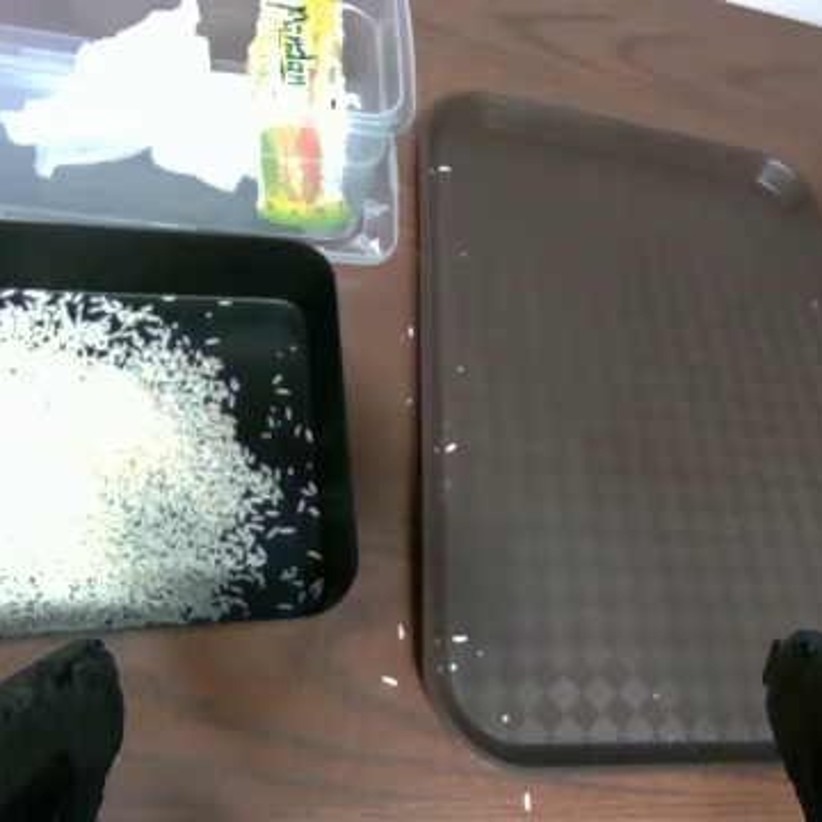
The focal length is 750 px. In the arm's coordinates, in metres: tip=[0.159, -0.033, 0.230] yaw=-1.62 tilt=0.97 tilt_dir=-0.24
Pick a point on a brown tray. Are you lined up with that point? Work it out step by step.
Brown tray: pixel (670, 505)
Where the gripper would land if lowered vertically: (274, 764)
Gap right in the picture ≈ 0.195 m
Gap up in the picture ≈ 0.131 m
Picture right, in the arm's axes = (cos(yaw), sin(yaw)) = (cos(-1.62), sin(-1.62)) = (-0.049, -0.999)
Picture up, in the arm's axes = (-sin(yaw), cos(yaw)) = (0.999, -0.049)
Move = gap right × picture right + gap up × picture up = 0.195 × (-0.049, -0.999) + 0.131 × (0.999, -0.049) = (0.121, -0.201) m
Goal = tip + move = (0.159, -0.033) + (0.121, -0.201) = (0.280, -0.234) m
Length of the move = √(0.121² + (-0.201)²) = 0.235 m
Lined up (within 0.02 m)? 0.235 ≥ 0.02, so no
